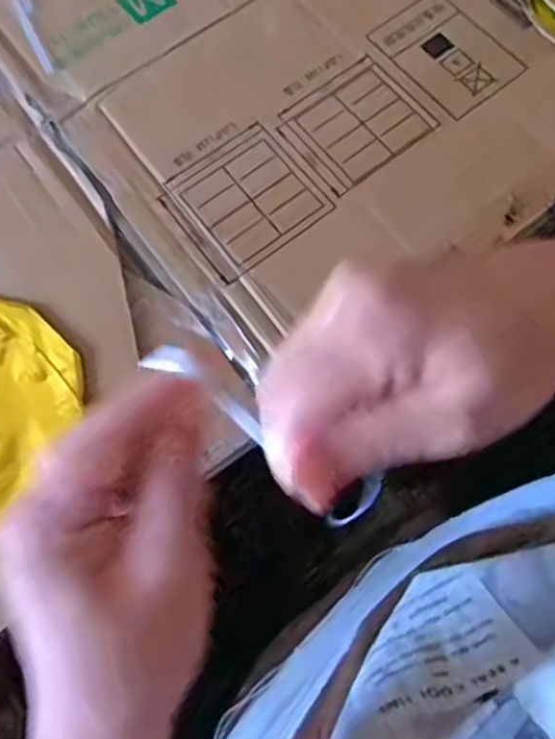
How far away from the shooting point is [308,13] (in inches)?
17.48

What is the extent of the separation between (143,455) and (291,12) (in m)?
0.352

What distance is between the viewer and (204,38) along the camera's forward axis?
0.444 metres

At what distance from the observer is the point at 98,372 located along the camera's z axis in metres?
0.384

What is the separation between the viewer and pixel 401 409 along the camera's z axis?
0.211 metres

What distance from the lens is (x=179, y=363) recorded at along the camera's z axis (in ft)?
0.790

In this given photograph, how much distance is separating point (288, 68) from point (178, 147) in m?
0.093

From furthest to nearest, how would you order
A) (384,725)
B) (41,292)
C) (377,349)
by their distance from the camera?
(41,292) → (384,725) → (377,349)

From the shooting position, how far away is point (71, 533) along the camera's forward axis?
0.223 meters

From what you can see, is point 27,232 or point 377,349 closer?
point 377,349

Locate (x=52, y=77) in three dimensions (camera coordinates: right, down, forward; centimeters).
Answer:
(-15.4, -20.1, 44.7)

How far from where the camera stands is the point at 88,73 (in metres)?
0.443

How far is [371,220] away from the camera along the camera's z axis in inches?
15.93

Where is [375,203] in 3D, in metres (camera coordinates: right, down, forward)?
(0.060, -0.102, 0.407)

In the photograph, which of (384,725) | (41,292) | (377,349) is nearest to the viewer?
(377,349)

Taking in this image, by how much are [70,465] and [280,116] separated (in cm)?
28.5

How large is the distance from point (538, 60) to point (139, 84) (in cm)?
26.5

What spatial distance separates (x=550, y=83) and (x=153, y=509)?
36.8 centimetres

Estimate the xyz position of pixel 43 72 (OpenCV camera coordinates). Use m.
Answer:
(-0.161, -0.205, 0.449)

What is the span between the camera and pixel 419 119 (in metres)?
0.420

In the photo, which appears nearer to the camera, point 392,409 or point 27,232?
point 392,409

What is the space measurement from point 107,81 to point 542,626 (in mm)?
403

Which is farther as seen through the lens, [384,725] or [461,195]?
[461,195]
